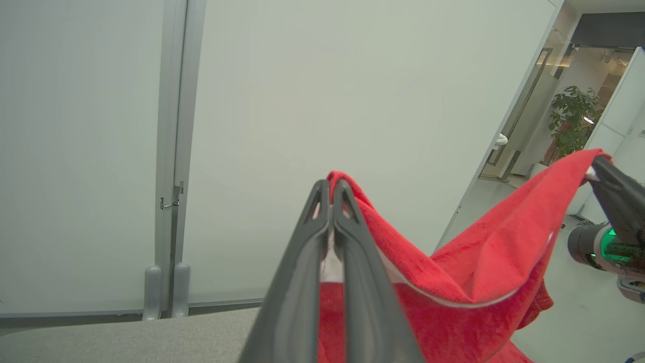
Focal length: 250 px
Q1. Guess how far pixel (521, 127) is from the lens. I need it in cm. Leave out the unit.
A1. 316.3

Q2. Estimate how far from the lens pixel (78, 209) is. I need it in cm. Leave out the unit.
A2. 48.9

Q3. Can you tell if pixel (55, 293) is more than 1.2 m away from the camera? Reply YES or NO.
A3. NO

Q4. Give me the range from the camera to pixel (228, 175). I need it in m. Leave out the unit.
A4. 0.577

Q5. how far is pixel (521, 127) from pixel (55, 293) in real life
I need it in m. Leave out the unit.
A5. 4.275

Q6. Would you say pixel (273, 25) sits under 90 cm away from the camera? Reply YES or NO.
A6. YES

